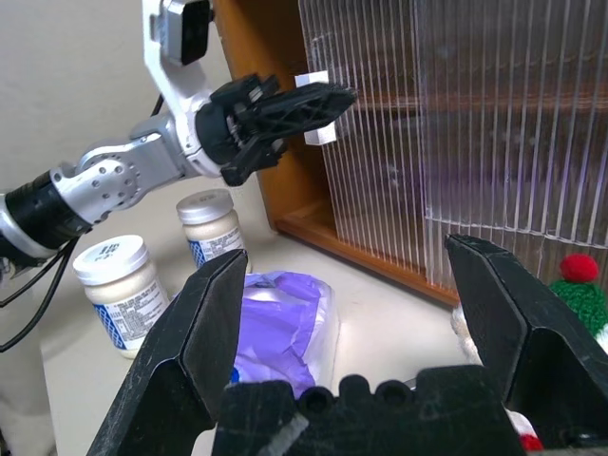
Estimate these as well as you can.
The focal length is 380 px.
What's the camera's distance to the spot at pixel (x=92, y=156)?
Around 27.4 cm.

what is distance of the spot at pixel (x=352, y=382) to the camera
6.4 cm from the camera.

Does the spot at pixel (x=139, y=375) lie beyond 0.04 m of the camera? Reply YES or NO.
YES.

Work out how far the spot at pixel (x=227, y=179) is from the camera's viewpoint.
Around 25.4 cm.

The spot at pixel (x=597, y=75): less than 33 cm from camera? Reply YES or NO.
YES.

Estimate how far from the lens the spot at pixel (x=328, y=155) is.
Somewhere near 33.9 cm.

